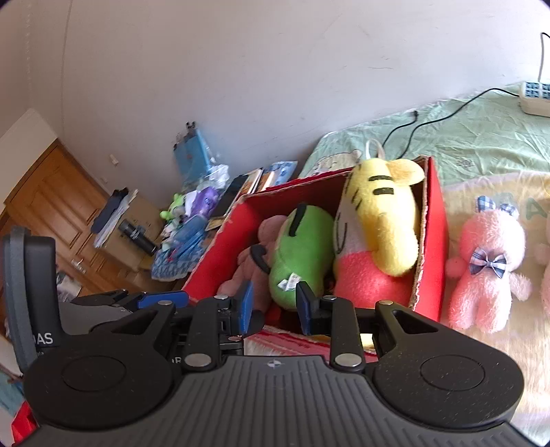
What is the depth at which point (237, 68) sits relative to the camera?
25.61 inches

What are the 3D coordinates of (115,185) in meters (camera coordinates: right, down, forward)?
(-1.384, -0.317, 1.911)

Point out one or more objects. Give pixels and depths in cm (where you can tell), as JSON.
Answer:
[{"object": "dusty-pink bear", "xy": [248, 265]}, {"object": "yellow tiger", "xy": [378, 220], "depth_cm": 16.7}, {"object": "green plush", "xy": [303, 248], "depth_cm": 25.8}, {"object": "red cardboard box", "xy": [435, 241], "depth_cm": 18.5}, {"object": "plaid bow", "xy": [488, 268], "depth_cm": 17.3}]

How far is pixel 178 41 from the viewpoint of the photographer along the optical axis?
0.622m

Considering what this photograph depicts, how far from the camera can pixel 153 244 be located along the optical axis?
104.4 cm

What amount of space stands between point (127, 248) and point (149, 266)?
0.232 meters

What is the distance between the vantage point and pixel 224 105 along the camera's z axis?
788 millimetres

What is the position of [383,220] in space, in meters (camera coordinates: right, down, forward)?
(0.073, -0.001, 0.162)

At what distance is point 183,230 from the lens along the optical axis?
0.828m

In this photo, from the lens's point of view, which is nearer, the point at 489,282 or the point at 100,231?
the point at 489,282

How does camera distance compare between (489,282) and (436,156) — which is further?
(436,156)

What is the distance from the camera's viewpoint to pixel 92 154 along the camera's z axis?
162.0 cm

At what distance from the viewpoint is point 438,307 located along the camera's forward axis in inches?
7.91

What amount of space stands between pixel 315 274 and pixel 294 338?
0.268ft

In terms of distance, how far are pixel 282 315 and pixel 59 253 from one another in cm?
257.1

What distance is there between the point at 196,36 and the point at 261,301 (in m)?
0.742

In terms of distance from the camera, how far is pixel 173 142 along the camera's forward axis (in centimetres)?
106.9

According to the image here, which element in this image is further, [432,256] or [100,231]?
[100,231]
